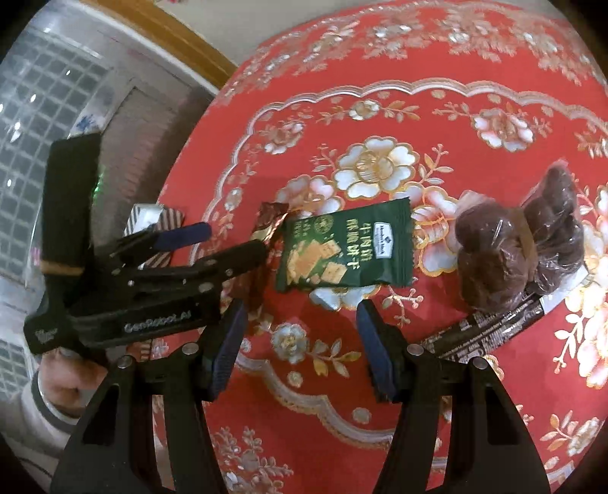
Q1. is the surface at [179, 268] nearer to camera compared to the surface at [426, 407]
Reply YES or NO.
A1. NO

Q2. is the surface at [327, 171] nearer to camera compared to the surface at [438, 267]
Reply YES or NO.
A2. NO

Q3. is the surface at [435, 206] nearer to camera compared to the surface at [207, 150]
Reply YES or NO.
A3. YES

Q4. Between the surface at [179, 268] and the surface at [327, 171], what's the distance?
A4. 12.7 cm

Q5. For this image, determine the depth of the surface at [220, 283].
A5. 12.2 cm

